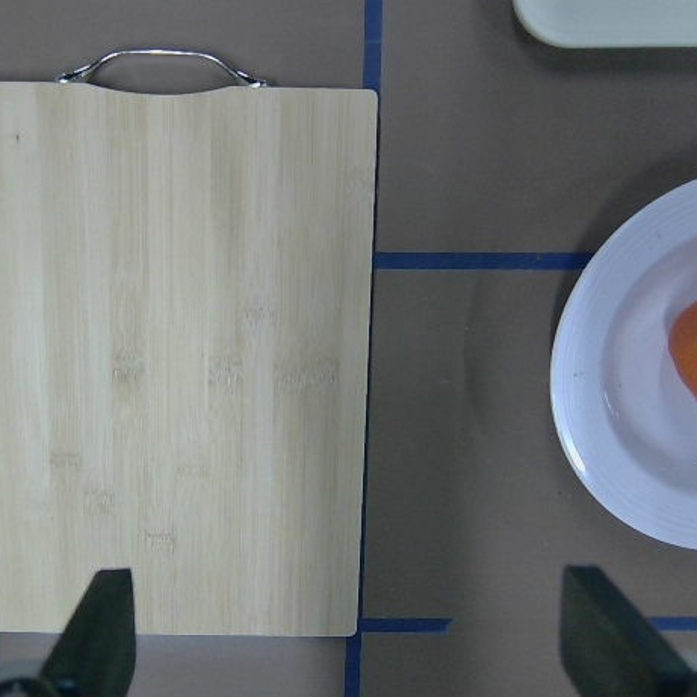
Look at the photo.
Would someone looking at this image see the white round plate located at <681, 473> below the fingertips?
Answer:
No.
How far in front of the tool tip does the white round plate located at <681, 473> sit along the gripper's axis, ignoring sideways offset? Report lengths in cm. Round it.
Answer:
26 centimetres.
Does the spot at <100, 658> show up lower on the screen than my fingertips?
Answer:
Yes.
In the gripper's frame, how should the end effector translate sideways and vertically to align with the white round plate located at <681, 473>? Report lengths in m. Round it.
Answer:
Right 0.22 metres / down 0.05 metres.
